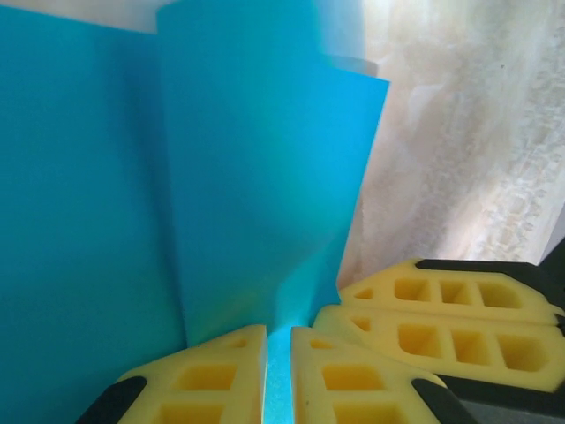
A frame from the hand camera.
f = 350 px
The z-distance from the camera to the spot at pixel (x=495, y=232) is 0.25 meters.
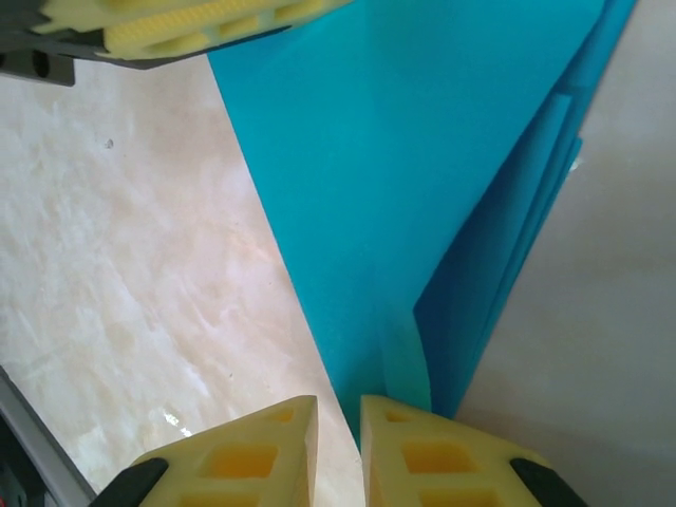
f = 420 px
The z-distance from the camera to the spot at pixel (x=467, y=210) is 0.08 meters.
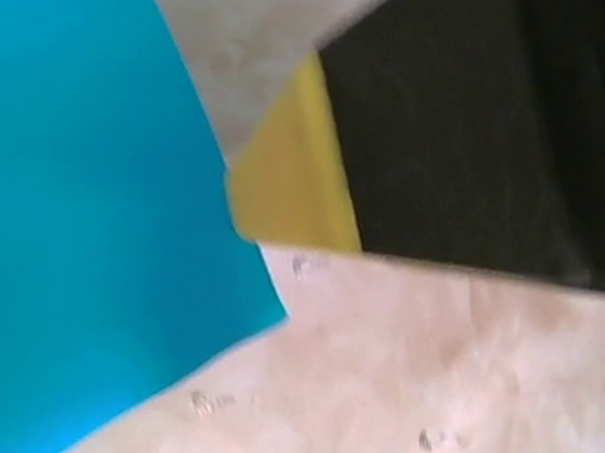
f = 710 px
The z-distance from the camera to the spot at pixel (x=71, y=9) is 0.20 meters.
